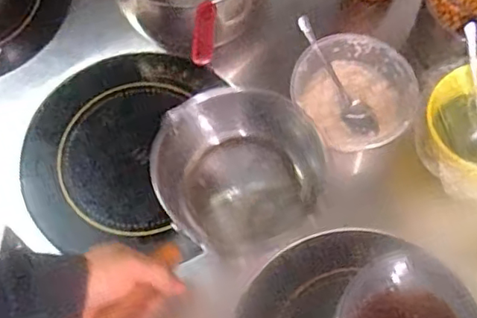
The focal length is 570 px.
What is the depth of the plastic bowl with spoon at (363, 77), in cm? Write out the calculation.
Opposite edges: (354, 33), (354, 153)
Actual span parallel to the image plane ≈ 14.6 cm
Span in the image = 153 - 33 = 120 px
Depth = focal length * actual span / span in the image = 570 * 14.6 / 120 = 69.3 cm
